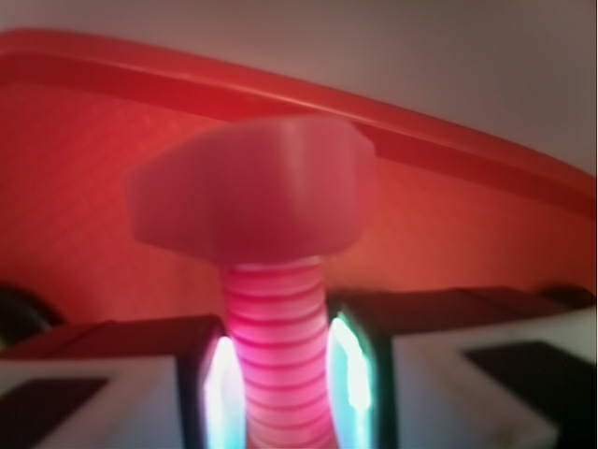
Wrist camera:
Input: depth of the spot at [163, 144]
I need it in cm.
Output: 12.3 centimetres
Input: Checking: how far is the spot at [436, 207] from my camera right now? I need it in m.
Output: 0.143 metres
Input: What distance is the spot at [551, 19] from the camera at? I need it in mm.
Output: 123 millimetres
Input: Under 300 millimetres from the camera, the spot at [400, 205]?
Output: Yes
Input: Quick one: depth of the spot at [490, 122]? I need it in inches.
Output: 5.0 inches
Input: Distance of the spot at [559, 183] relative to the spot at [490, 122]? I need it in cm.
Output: 5.8 centimetres
